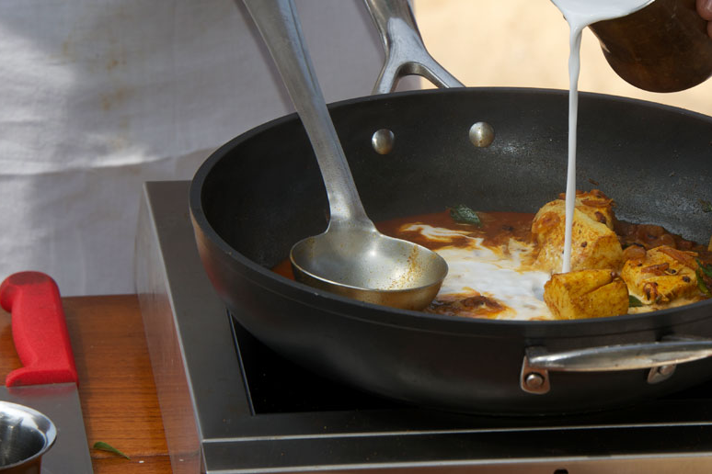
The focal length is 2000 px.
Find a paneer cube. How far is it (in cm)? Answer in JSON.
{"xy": [583, 235], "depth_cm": 93.3}
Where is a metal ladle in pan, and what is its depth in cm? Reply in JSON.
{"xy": [350, 223], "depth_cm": 92.5}
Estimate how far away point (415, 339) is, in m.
0.790
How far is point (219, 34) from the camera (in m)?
1.236
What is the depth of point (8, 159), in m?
1.220
